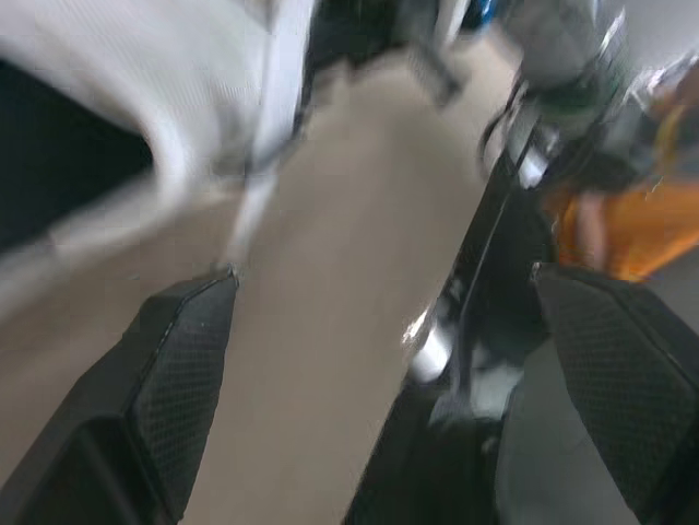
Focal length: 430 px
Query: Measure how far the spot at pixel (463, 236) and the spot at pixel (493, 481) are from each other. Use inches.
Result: 5.9
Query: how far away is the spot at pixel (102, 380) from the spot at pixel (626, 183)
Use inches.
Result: 13.2
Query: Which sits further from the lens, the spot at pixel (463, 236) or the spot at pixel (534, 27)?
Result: spot at pixel (463, 236)
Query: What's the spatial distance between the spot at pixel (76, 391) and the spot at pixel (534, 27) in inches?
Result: 11.0
